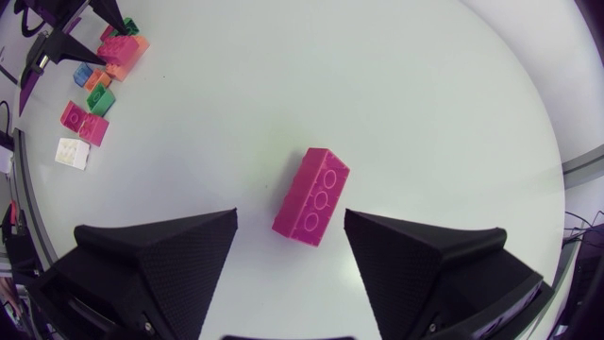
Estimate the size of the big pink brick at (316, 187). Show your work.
Actual size ≈ 6.4 cm
Opposite edges: (293, 238), (332, 154)
Apparent size = sqrt((332 - 293)^2 + (238 - 154)^2) = 93 px
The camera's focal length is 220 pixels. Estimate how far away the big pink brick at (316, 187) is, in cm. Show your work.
Distance = focal length * actual size / apparent size = 220 * 6.4 / 93 = 15.1 cm
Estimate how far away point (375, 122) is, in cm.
18.5
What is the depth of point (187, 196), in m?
0.16
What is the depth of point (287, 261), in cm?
15.3
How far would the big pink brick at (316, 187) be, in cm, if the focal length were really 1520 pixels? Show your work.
Distance = focal length * actual size / apparent size = 1520 * 6.4 / 93 = 104.6 cm
